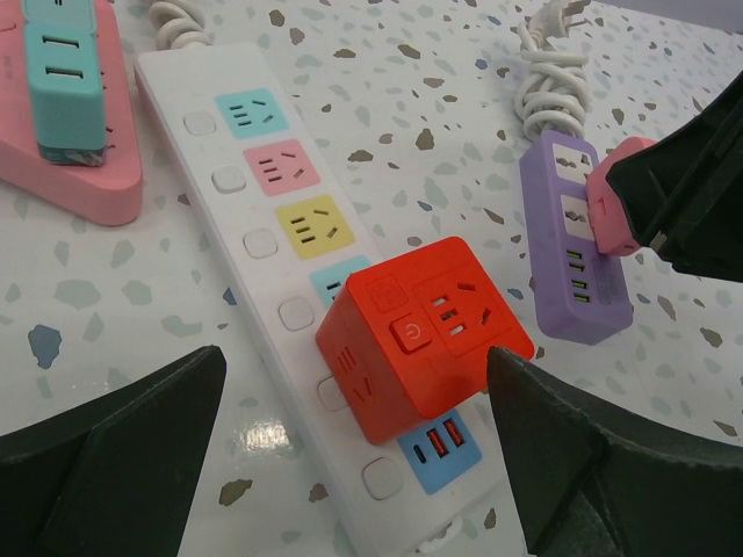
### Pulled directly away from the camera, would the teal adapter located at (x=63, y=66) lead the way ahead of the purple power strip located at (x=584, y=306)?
no

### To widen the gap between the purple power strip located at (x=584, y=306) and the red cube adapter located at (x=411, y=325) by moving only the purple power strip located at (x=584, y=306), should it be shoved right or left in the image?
right

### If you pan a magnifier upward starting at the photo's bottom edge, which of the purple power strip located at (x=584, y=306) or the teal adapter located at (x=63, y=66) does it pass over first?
the purple power strip

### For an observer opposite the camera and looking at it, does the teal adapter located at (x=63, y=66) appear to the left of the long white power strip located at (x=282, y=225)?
no

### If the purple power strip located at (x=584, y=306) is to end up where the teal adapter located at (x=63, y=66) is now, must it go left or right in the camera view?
left

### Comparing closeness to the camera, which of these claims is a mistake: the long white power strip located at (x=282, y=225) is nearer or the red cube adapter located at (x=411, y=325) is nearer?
the long white power strip is nearer

